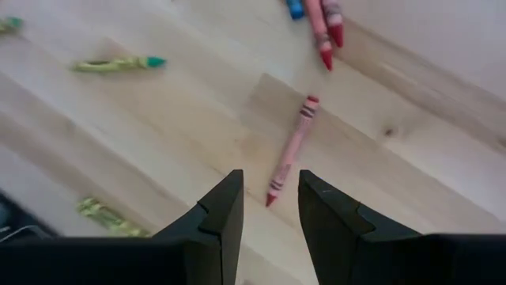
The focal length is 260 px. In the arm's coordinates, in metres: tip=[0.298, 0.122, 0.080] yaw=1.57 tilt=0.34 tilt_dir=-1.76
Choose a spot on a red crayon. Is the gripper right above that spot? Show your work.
Red crayon: pixel (310, 107)
Spot straight below the gripper: (305, 134)
Offset right in the image ≈ 0.002 m
Offset up in the image ≈ 0.020 m
Image right, in the arm's axes = (cos(yaw), sin(yaw)) = (cos(1.57), sin(1.57)) = (0.001, 1.000)
Image up, in the arm's axes = (-sin(yaw), cos(yaw)) = (-1.000, 0.001)
Move = offset right * image right + offset up * image up = 0.002 * (0.001, 1.000) + 0.020 * (-1.000, 0.001) = (-0.020, 0.002) m
Goal = tip + move = (0.298, 0.122) + (-0.020, 0.002) = (0.278, 0.124) m
Distance to move = sqrt((-0.020)^2 + 0.002^2) = 0.02010 m
Lined up (within 0.02 m)? 0.02010 >= 0.02, so no
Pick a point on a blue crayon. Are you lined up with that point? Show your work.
Blue crayon: pixel (296, 15)
Spot straight below the gripper: (305, 134)
Offset right in the image ≈ -0.010 m
Offset up in the image ≈ 0.078 m
Image right, in the arm's axes = (cos(yaw), sin(yaw)) = (cos(1.57), sin(1.57)) = (0.001, 1.000)
Image up, in the arm's axes = (-sin(yaw), cos(yaw)) = (-1.000, 0.001)
Move = offset right * image right + offset up * image up = -0.010 * (0.001, 1.000) + 0.078 * (-1.000, 0.001) = (-0.078, -0.010) m
Goal = tip + move = (0.298, 0.122) + (-0.078, -0.010) = (0.220, 0.112) m
Distance to move = sqrt((-0.078)^2 + (-0.010)^2) = 0.079 m
Lined up (within 0.02 m)? 0.079 >= 0.02, so no
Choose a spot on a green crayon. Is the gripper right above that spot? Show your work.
Green crayon: pixel (129, 63)
Spot straight below the gripper: (305, 134)
Offset right in the image ≈ -0.141 m
Offset up in the image ≈ 0.048 m
Image right, in the arm's axes = (cos(yaw), sin(yaw)) = (cos(1.57), sin(1.57)) = (0.001, 1.000)
Image up, in the arm's axes = (-sin(yaw), cos(yaw)) = (-1.000, 0.001)
Move = offset right * image right + offset up * image up = -0.141 * (0.001, 1.000) + 0.048 * (-1.000, 0.001) = (-0.048, -0.141) m
Goal = tip + move = (0.298, 0.122) + (-0.048, -0.141) = (0.250, -0.019) m
Distance to move = sqrt((-0.048)^2 + (-0.141)^2) = 0.149 m
Lined up (within 0.02 m)? 0.149 >= 0.02, so no
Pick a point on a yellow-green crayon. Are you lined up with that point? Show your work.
Yellow-green crayon: pixel (13, 24)
Spot straight below the gripper: (305, 134)
Offset right in the image ≈ -0.262 m
Offset up in the image ≈ 0.081 m
Image right, in the arm's axes = (cos(yaw), sin(yaw)) = (cos(1.57), sin(1.57)) = (0.001, 1.000)
Image up, in the arm's axes = (-sin(yaw), cos(yaw)) = (-1.000, 0.001)
Move = offset right * image right + offset up * image up = -0.262 * (0.001, 1.000) + 0.081 * (-1.000, 0.001) = (-0.081, -0.262) m
Goal = tip + move = (0.298, 0.122) + (-0.081, -0.262) = (0.217, -0.140) m
Distance to move = sqrt((-0.081)^2 + (-0.262)^2) = 0.274 m
Lined up (within 0.02 m)? 0.274 >= 0.02, so no
